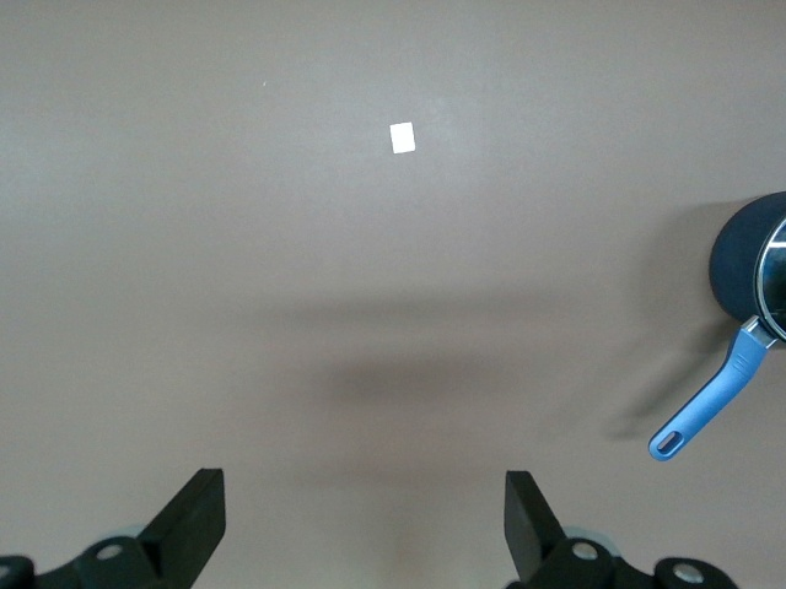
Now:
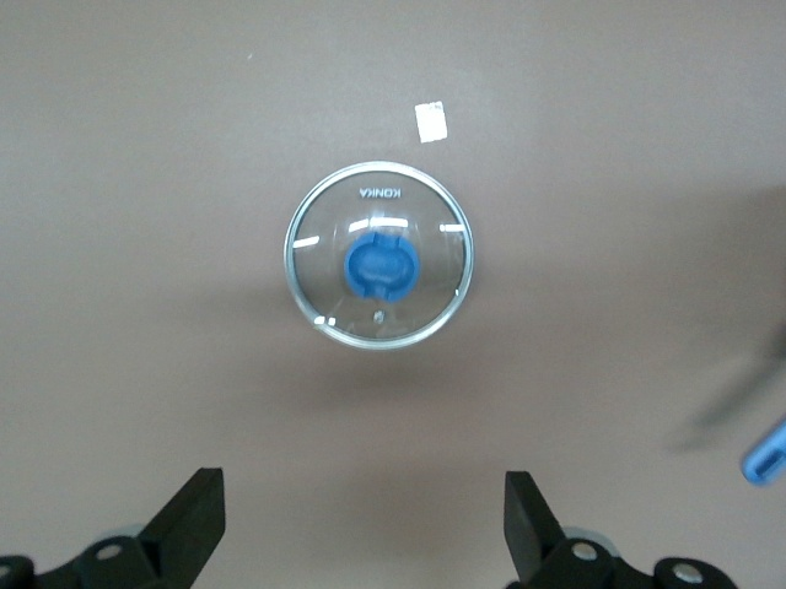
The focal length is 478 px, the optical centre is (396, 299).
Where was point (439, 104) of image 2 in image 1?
[409, 124]
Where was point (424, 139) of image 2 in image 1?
[396, 151]
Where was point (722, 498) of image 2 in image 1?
[653, 479]
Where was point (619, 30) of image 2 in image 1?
[561, 68]
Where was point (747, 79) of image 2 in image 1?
[672, 112]
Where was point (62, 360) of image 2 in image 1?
[106, 313]
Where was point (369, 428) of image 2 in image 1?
[343, 388]
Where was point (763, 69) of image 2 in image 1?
[686, 104]
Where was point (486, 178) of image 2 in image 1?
[447, 185]
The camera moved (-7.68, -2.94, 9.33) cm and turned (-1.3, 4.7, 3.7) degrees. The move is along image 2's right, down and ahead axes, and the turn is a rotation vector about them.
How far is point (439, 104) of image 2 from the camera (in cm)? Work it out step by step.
In image 1: (409, 124)
Lens distortion: small
With the camera's turn undone = (409, 124) rotated by (1.3, -4.7, -3.7) degrees = (358, 112)
Disparity in x = 358 - 439 = -81 px
Pixels from centre = 358 - 396 = -38 px
Depth = (focal length * move right - pixels from centre * move ahead) / disparity = (478 * (-7.68) - (-38) * 9.33) / (-81) = (-3671.04 - (-354.54)) / (-81) = -3316.5 / (-81) = 40.9 cm
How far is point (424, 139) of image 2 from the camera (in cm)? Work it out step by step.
In image 1: (396, 151)
Lens distortion: small
With the camera's turn undone = (396, 151) rotated by (1.3, -4.7, -3.7) degrees = (347, 140)
Disparity in x = 347 - 424 = -77 px
Pixels from centre = 347 - 396 = -49 px
Depth = (focal length * move right - pixels from centre * move ahead) / disparity = (478 * (-7.68) - (-49) * 9.33) / (-77) = (-3671.04 - (-457.17)) / (-77) = -3213.87 / (-77) = 41.7 cm
